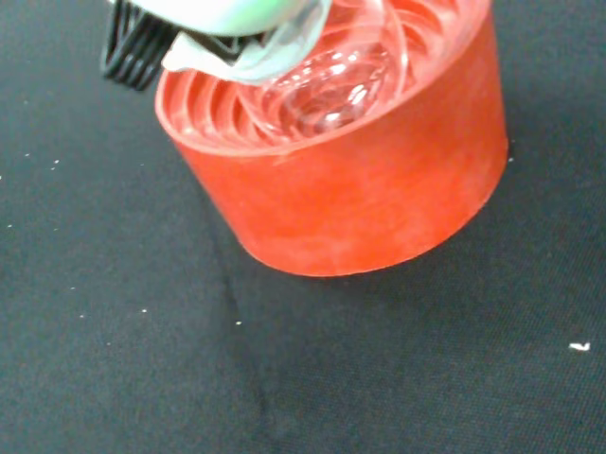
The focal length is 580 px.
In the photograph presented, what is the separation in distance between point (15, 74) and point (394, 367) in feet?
0.952

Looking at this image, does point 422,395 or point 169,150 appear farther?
point 169,150

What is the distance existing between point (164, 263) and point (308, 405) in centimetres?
7.7

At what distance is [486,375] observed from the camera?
0.138 meters

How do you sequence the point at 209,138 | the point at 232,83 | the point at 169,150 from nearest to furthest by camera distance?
1. the point at 209,138
2. the point at 232,83
3. the point at 169,150

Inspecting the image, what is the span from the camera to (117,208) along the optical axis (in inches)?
8.80

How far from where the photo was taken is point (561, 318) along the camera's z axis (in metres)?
0.140

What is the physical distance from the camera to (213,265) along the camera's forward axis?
189 mm

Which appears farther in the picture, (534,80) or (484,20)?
(534,80)

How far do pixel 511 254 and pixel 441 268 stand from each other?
0.061ft

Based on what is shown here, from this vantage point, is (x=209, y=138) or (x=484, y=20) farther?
(x=209, y=138)

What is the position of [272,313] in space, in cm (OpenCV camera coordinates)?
(-1.0, 2.5, 16.9)

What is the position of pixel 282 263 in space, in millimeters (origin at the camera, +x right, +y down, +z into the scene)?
(-7, 11, 172)

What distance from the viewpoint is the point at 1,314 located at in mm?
207

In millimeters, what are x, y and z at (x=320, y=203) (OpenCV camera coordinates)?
(4, -6, 144)

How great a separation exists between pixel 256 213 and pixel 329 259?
0.082 ft

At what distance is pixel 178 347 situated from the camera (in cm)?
17.2

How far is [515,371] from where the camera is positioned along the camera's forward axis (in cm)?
13.6

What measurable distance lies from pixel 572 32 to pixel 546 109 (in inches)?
1.54

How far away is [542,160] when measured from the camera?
172mm

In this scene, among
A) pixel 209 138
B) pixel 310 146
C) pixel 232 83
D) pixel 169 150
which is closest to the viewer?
pixel 310 146

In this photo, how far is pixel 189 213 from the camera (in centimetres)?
20.9

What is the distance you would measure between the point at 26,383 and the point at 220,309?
0.066 metres
